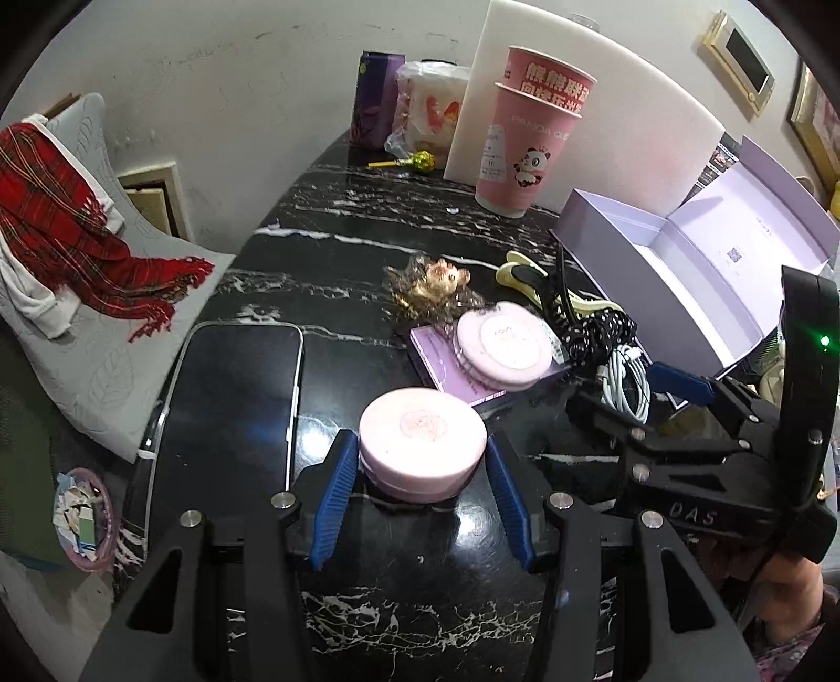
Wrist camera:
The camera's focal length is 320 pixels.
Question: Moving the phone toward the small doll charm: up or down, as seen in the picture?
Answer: Up

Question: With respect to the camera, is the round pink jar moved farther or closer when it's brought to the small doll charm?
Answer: Farther

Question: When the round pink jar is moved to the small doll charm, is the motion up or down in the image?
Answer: Up

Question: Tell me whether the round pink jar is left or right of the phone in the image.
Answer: Right

